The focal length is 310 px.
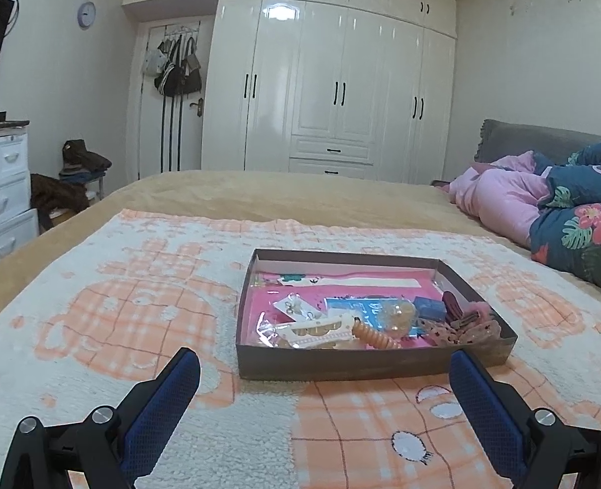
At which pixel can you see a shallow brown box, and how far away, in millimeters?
[372, 364], 254 millimeters

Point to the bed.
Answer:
[272, 189]

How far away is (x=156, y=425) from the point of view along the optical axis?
0.068m

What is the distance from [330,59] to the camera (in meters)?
2.407

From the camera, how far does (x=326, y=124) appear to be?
262.0cm

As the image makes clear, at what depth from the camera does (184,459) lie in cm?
15.9

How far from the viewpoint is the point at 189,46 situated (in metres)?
2.586

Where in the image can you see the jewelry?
(372, 324)

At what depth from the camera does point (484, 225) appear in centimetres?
97.6

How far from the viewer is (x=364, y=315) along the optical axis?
362 mm

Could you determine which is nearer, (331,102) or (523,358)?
(523,358)

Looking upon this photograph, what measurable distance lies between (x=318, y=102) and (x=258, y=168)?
79.8 centimetres

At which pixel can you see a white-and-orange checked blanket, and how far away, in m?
(134,329), 0.291 m

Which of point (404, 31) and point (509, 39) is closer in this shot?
point (509, 39)

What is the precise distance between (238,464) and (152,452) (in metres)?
0.135

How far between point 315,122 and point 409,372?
2.638 m

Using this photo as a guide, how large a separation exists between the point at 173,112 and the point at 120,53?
94.1 cm

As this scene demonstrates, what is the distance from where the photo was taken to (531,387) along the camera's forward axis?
229mm

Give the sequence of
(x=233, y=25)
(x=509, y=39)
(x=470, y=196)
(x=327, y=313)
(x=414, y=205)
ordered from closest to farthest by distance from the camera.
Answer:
(x=327, y=313) < (x=470, y=196) < (x=414, y=205) < (x=509, y=39) < (x=233, y=25)

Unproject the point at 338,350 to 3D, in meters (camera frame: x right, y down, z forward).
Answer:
(0.031, 0.089, 0.246)

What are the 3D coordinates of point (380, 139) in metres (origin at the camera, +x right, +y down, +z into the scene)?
(0.733, -0.995, 2.703)
